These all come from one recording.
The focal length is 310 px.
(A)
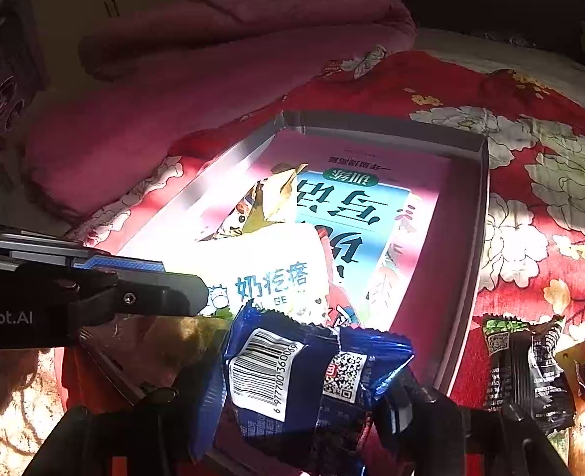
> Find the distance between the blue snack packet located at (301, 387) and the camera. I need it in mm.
The blue snack packet located at (301, 387) sits about 86 mm away.
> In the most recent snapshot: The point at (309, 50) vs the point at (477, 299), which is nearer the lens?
Should be the point at (477, 299).
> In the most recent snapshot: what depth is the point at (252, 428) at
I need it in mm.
The camera is 92 mm from the point at (252, 428).
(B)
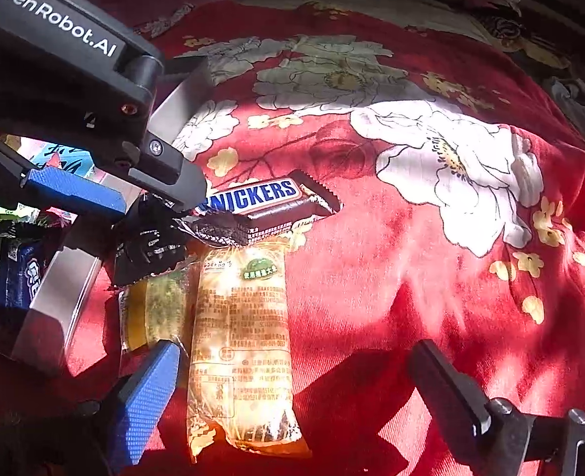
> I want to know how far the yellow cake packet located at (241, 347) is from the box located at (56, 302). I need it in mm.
106 mm
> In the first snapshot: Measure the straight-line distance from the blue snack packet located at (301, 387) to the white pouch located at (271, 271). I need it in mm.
Best guess: 70 mm.
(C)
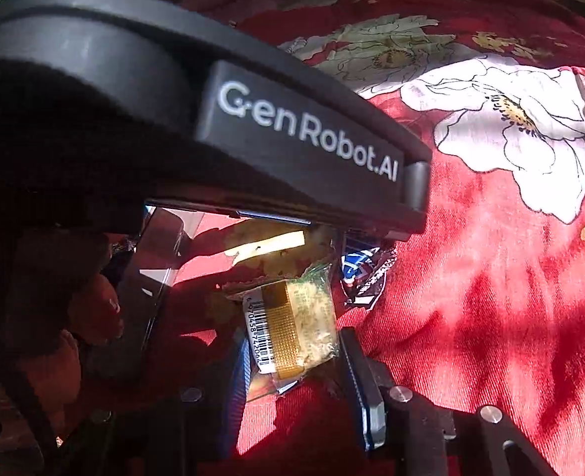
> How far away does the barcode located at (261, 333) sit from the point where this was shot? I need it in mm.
105 mm, roughly.
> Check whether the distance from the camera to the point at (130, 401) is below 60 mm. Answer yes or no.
no
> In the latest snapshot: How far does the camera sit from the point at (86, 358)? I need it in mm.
Approximately 128 mm.
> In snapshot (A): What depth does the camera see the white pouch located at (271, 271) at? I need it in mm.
It's roughly 148 mm from the lens.
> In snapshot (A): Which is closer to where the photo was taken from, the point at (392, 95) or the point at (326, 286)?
The point at (326, 286) sits closer.
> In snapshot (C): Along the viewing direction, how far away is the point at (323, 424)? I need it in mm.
Looks like 99 mm.
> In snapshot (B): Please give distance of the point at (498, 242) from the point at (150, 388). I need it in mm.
Just about 193 mm.
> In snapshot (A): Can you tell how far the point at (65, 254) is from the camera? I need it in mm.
The point at (65, 254) sits about 124 mm away.
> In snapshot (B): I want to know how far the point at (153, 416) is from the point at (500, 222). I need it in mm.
roughly 210 mm
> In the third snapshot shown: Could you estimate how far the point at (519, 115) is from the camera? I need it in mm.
It's about 126 mm away.
